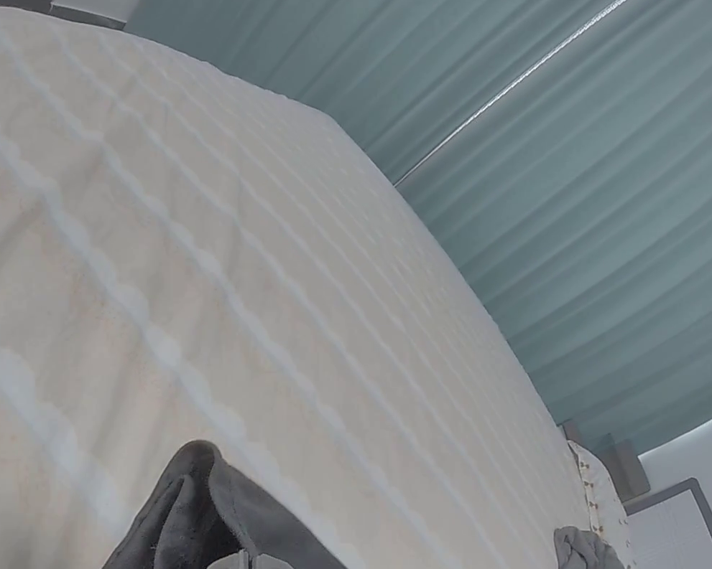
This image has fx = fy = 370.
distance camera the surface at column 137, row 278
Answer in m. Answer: 0.190 meters.
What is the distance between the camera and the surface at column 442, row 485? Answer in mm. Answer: 331 millimeters.
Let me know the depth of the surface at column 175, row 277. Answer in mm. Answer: 217 millimeters.
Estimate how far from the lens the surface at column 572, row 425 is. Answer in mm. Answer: 1718 millimeters.
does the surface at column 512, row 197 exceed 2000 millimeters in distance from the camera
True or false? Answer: False.
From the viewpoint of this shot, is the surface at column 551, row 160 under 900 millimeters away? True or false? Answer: False.
